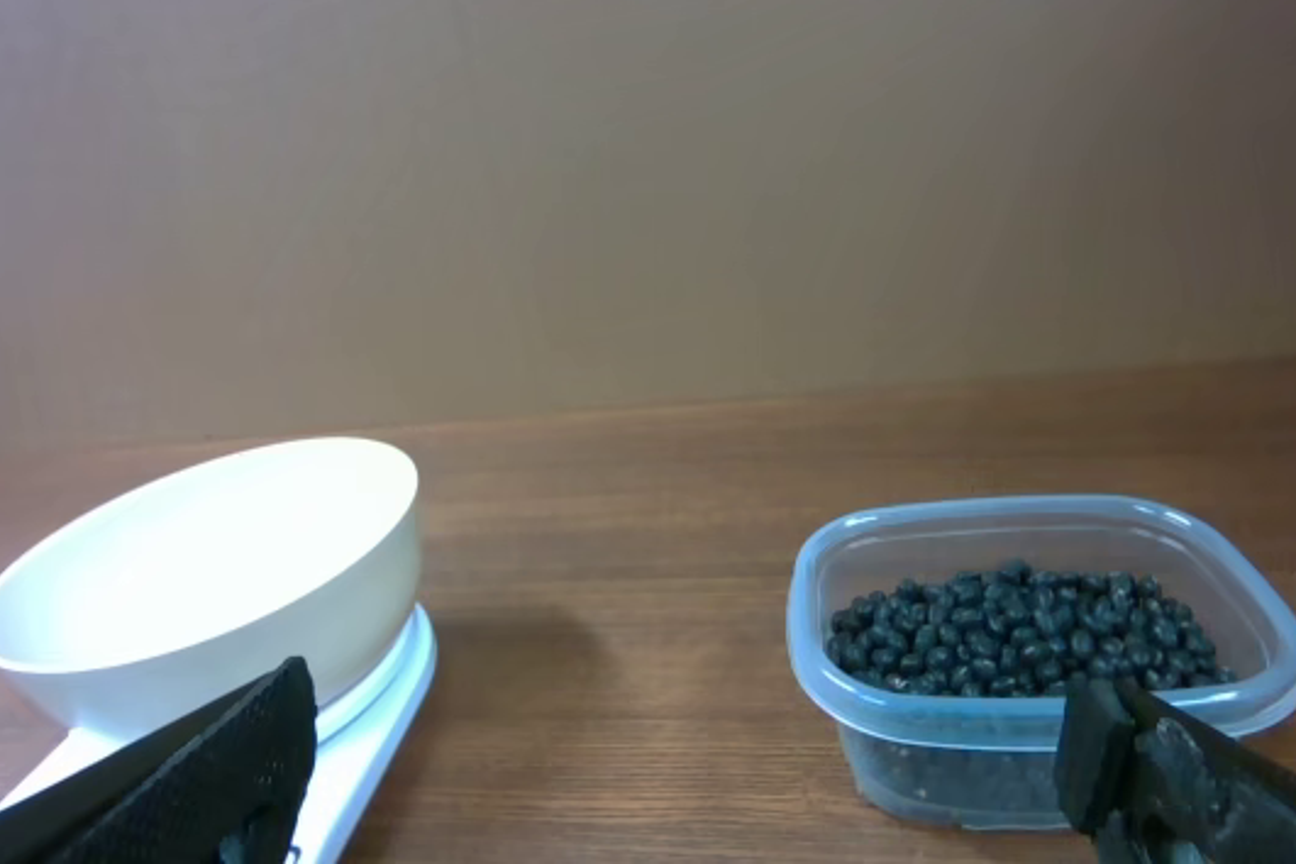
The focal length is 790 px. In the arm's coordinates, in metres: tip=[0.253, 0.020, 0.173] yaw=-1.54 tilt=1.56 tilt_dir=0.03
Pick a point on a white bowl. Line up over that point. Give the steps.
White bowl: at (245, 567)
Spot straight below the gripper: below the picture
Gap right in the picture: about -0.249 m
Gap up in the picture: about 0.255 m
Picture right, in the arm's axes = (cos(yaw), sin(yaw)) = (cos(-1.54), sin(-1.54)) = (0.031, -1.000)
Picture up, in the arm's axes = (-sin(yaw), cos(yaw)) = (1.000, 0.031)
Move = gap right * picture right + gap up * picture up = -0.249 * (0.031, -1.000) + 0.255 * (1.000, 0.031) = (0.247, 0.257) m
Target = tip + move = (0.253, 0.020) + (0.247, 0.257) = (0.500, 0.277) m
Length of the move = sqrt(0.247^2 + 0.257^2) = 0.356 m
Lined up before the move (within 0.02 m)? 0.356 >= 0.02, so no
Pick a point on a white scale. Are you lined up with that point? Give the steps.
White scale: at (362, 721)
Spot straight below the gripper: below the picture
Gap right in the picture: about -0.164 m
Gap up in the picture: about 0.173 m
Picture right, in the arm's axes = (cos(yaw), sin(yaw)) = (cos(-1.54), sin(-1.54)) = (0.031, -1.000)
Picture up, in the arm's axes = (-sin(yaw), cos(yaw)) = (1.000, 0.031)
Move = gap right * picture right + gap up * picture up = -0.164 * (0.031, -1.000) + 0.173 * (1.000, 0.031) = (0.168, 0.169) m
Target = tip + move = (0.253, 0.020) + (0.168, 0.169) = (0.421, 0.189) m
Length of the move = sqrt(0.168^2 + 0.169^2) = 0.238 m
Lined up (within 0.02 m)? 0.238 >= 0.02, so no
